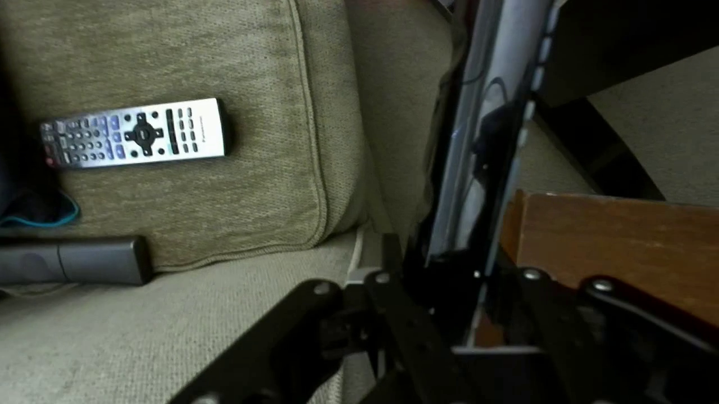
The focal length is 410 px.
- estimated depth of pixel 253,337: 9.9 cm
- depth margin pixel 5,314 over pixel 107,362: 11.9 cm
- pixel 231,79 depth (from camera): 37.8 cm
